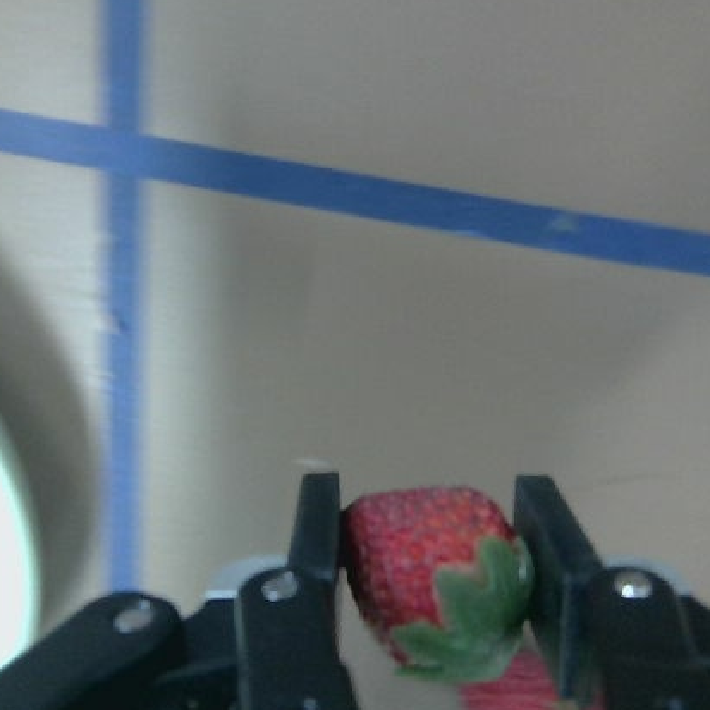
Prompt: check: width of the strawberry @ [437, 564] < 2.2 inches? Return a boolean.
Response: True

